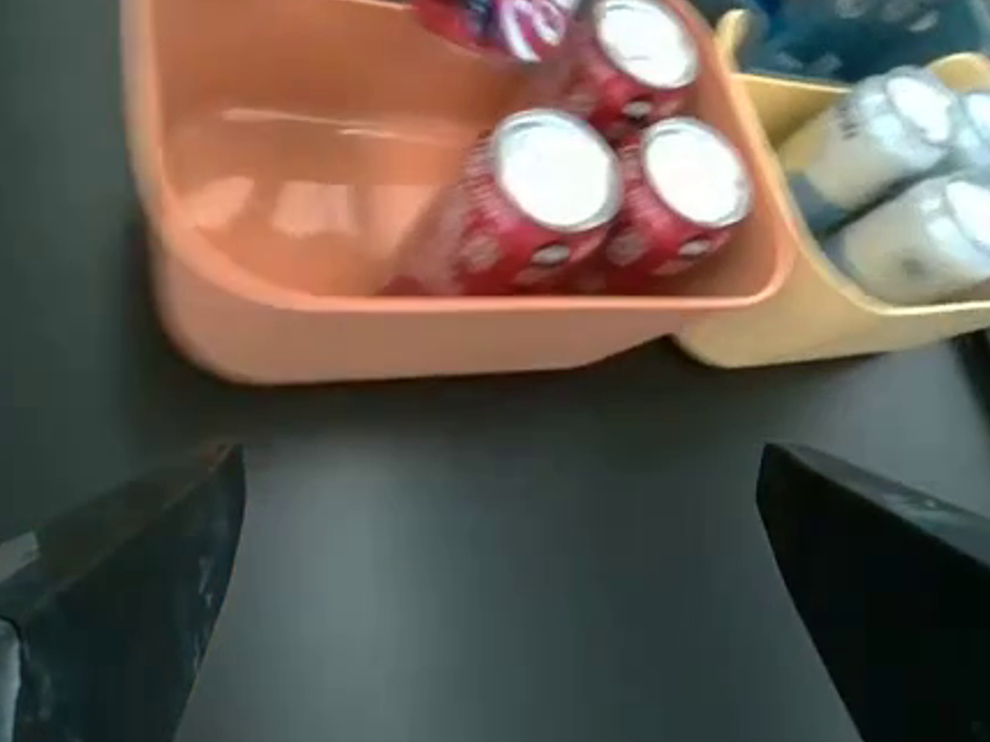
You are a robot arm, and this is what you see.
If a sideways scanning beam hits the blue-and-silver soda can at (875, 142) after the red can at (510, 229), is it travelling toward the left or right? Right.
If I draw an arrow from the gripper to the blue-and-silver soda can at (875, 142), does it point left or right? Right.
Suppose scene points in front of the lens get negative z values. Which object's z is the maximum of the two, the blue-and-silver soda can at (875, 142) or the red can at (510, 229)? The red can.
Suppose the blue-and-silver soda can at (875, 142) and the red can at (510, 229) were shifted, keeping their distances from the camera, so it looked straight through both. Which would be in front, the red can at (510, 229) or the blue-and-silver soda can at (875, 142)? The red can.
